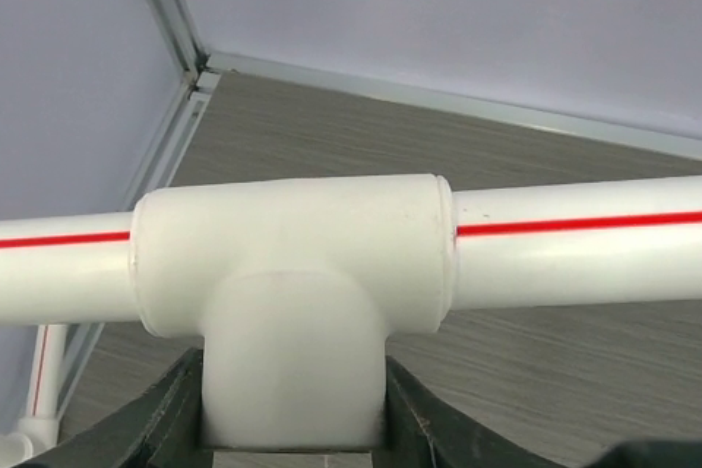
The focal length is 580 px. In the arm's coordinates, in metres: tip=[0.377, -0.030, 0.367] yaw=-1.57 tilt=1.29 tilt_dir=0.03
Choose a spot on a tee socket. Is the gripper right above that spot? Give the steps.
Tee socket: pixel (293, 309)
Spot straight below the gripper: (291, 367)
Error right in the image ≈ 0.006 m
Error up in the image ≈ -0.002 m
Image right, in the arm's axes = (cos(yaw), sin(yaw)) = (cos(-1.57), sin(-1.57)) = (0.001, -1.000)
Image up, in the arm's axes = (-sin(yaw), cos(yaw)) = (1.000, 0.001)
Move = error right × image right + error up × image up = 0.006 × (0.001, -1.000) + (-0.002) × (1.000, 0.001) = (-0.002, -0.006) m
Goal = tip + move = (0.377, -0.030) + (-0.002, -0.006) = (0.375, -0.036) m
Length of the move = √((-0.002)² + (-0.006)²) = 0.006 m
Lined up (within 0.02 m)? 0.006 < 0.02, so yes
